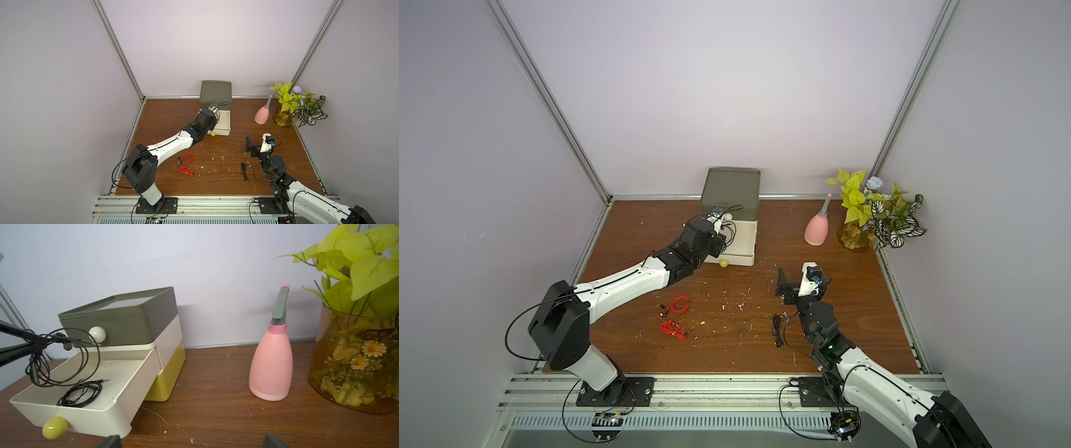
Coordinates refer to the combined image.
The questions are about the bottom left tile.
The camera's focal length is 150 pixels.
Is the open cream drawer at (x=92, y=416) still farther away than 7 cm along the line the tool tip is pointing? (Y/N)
Y

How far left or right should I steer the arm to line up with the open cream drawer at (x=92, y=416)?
Left: 13.4 cm

